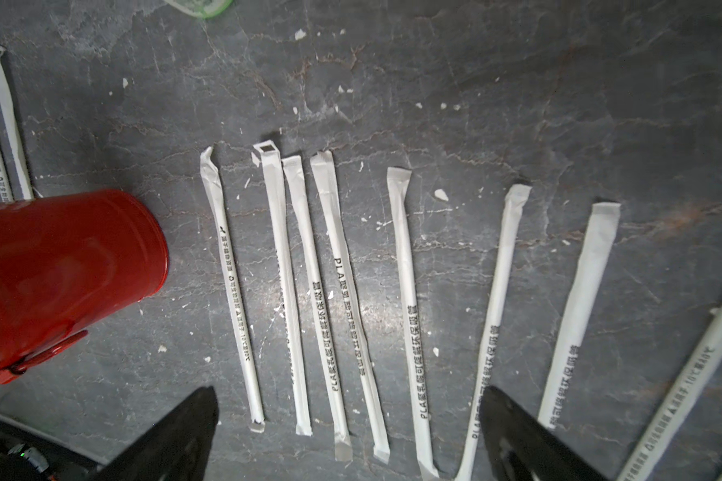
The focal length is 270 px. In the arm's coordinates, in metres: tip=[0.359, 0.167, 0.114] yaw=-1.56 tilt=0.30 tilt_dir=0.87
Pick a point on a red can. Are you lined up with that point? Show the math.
Red can: pixel (72, 256)
Where the gripper would land: (388, 281)
Gap right in the image ~ -0.192 m
Gap up in the image ~ 0.021 m
Image right, in the arm's axes = (cos(yaw), sin(yaw)) = (cos(-1.56), sin(-1.56)) = (0.011, -1.000)
Image up, in the arm's axes = (-sin(yaw), cos(yaw)) = (1.000, 0.011)
Move = gap right * image right + gap up * image up = -0.192 * (0.011, -1.000) + 0.021 * (1.000, 0.011) = (0.019, 0.192) m
Goal = tip + move = (0.359, 0.167) + (0.019, 0.192) = (0.378, 0.359) m
Distance to move = sqrt(0.019**2 + 0.192**2) = 0.193 m
Lined up (within 0.02 m)? 0.193 >= 0.02, so no
